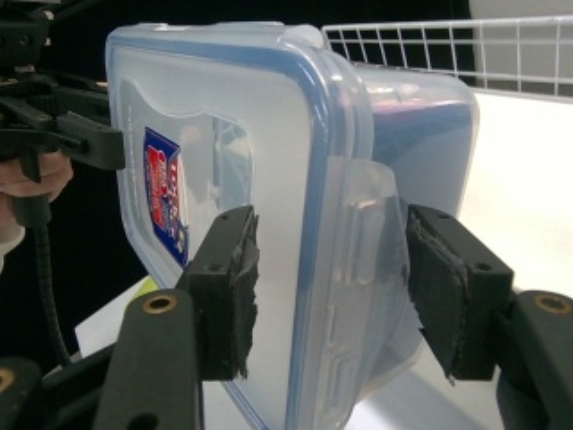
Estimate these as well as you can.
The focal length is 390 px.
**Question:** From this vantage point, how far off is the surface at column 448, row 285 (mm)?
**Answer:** It's about 75 mm away.

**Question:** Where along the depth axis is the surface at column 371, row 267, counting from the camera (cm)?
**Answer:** Maybe 9.4 cm.

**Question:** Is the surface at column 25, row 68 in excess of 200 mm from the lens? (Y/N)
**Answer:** Y

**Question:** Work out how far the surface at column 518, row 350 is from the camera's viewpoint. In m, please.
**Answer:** 0.063 m from the camera.

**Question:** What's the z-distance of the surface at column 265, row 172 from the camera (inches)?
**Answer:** It's about 3.9 in away.

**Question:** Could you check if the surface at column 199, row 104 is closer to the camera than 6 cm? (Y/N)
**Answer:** N

